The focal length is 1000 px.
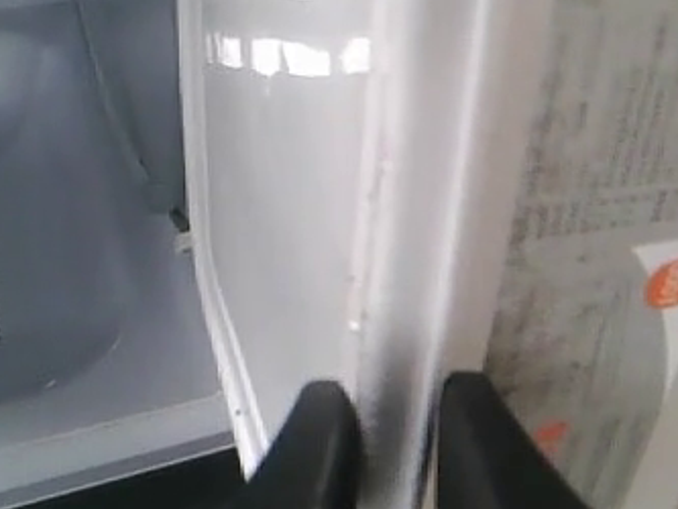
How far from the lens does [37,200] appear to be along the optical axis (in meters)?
0.432

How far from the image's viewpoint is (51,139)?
0.457 metres

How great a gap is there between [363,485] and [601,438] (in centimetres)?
3.3

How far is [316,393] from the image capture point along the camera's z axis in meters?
0.114

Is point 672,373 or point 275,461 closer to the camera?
point 275,461

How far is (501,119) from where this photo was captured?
0.333ft

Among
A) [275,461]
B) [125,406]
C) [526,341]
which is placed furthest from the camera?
[125,406]

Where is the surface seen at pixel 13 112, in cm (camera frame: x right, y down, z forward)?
(-14.9, -6.5, 46.9)

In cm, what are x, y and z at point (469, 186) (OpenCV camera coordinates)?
(1.4, -0.7, 10.4)

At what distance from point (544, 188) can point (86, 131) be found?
374 mm

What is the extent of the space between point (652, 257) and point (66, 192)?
0.350 metres

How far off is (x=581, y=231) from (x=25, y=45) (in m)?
0.424

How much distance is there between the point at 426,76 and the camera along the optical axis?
9.9cm

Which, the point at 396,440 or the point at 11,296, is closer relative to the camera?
the point at 396,440

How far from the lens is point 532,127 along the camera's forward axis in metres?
0.104

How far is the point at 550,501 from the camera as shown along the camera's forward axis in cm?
8.9

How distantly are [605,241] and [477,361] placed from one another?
0.068 ft

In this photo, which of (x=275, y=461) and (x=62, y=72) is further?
(x=62, y=72)

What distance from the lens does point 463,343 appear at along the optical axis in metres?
0.117

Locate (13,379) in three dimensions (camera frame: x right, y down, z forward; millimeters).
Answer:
(-110, 42, 353)

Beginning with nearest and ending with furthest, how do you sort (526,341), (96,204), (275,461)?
(275,461)
(526,341)
(96,204)

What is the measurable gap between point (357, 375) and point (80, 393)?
0.229 metres

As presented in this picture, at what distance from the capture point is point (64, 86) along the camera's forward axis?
473 mm
